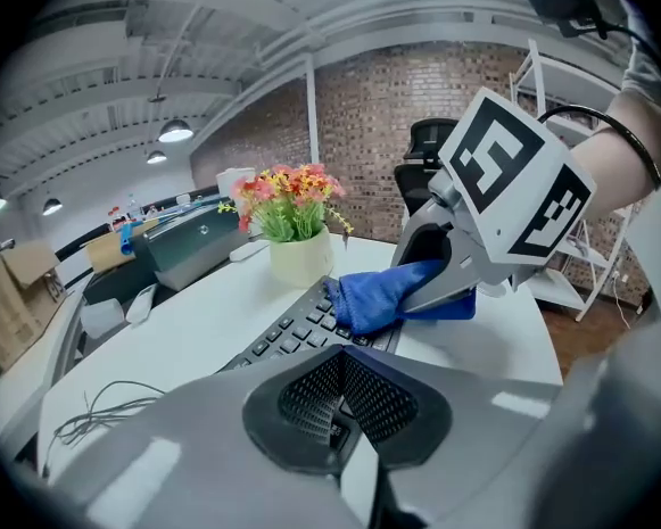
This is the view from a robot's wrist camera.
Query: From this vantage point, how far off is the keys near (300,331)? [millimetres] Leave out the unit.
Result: 170
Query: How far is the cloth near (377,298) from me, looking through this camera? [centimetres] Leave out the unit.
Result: 16.4
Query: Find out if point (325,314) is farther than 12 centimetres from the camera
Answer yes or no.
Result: yes
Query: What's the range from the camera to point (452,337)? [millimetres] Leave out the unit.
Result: 167
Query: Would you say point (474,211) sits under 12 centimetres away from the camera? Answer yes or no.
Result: yes
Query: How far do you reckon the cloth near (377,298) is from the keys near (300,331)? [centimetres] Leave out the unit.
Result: 8.5
